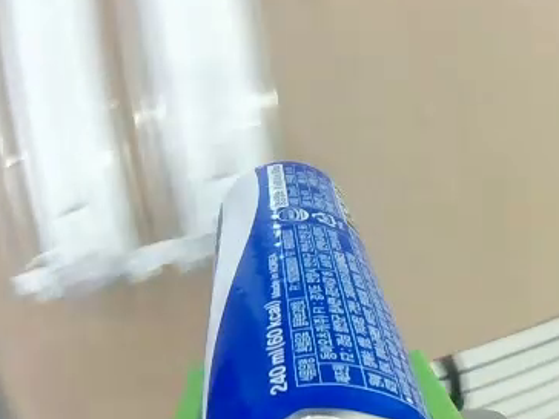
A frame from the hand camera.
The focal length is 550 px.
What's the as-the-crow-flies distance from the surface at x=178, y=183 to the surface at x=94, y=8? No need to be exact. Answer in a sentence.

distance from the surface at x=178, y=183 to the surface at x=94, y=8 is roughly 15 centimeters

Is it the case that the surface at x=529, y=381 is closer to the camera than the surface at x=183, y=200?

no

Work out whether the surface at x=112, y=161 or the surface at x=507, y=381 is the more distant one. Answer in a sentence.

Between the surface at x=112, y=161 and the surface at x=507, y=381, the greater distance from the camera belongs to the surface at x=507, y=381.

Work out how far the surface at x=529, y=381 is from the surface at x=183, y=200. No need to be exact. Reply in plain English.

Straight-line distance, the surface at x=529, y=381 to the surface at x=183, y=200: 50 centimeters.

